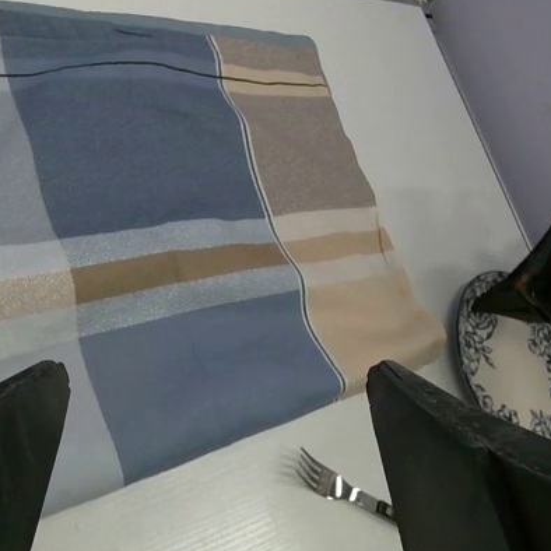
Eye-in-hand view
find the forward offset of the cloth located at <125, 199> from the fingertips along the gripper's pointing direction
~268 millimeters
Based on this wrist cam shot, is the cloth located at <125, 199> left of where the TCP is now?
yes
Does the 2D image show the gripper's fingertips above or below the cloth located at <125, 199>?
below
